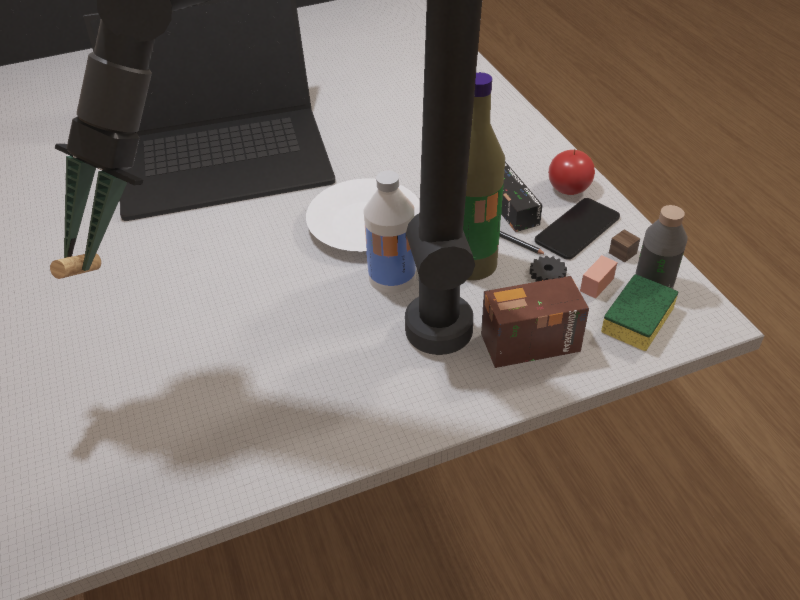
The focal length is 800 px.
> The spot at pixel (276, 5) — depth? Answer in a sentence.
The camera depth at the spot at pixel (276, 5) is 1.37 m.
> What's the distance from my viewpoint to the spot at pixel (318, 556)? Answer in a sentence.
In this image, the depth of the spot at pixel (318, 556) is roughly 1.54 m.
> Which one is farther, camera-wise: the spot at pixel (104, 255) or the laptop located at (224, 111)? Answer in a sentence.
Between the laptop located at (224, 111) and the spot at pixel (104, 255), the one that lies farther from the camera is the laptop located at (224, 111).
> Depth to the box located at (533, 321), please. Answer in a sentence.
The camera depth at the box located at (533, 321) is 0.98 m.
